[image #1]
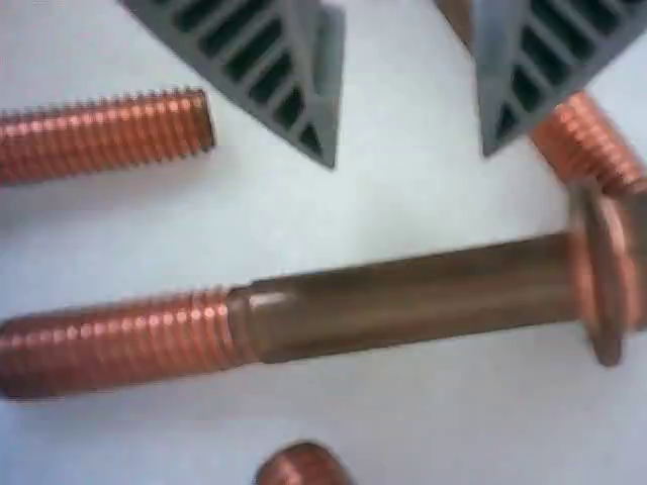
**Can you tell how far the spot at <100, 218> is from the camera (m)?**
Looks like 0.154 m.

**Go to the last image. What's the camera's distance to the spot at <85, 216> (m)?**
Roughly 0.153 m.

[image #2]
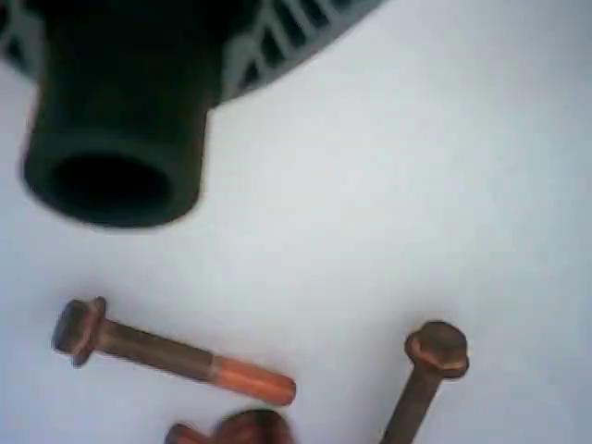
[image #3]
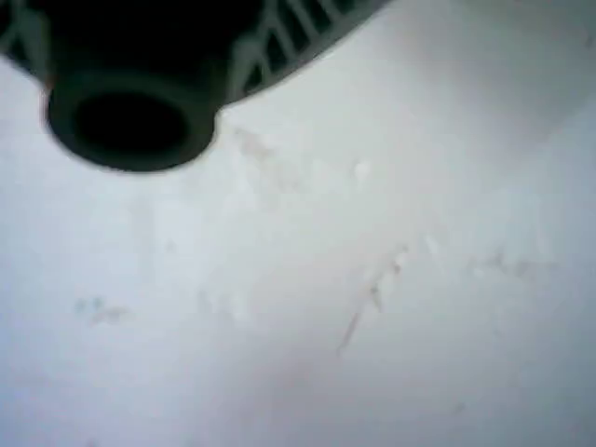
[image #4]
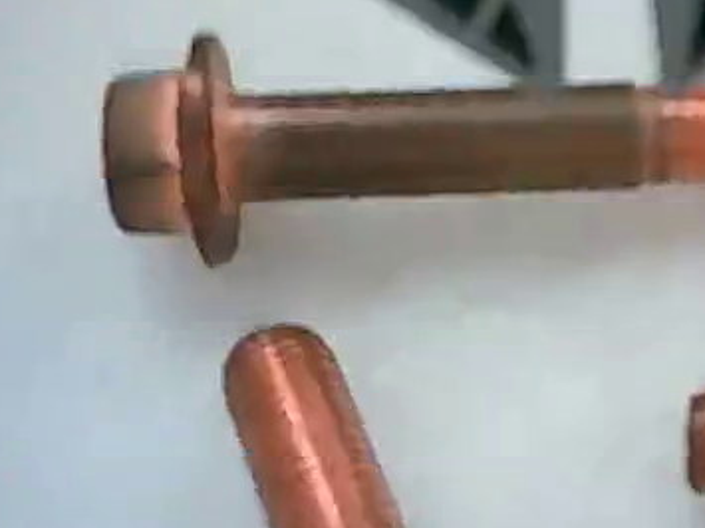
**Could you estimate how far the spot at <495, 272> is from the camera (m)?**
I'd say 0.196 m.

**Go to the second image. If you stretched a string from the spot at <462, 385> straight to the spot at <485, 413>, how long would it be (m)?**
Estimated: 0.017 m.

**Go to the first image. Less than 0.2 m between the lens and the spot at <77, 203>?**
yes

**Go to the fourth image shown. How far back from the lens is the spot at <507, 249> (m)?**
0.194 m or so.

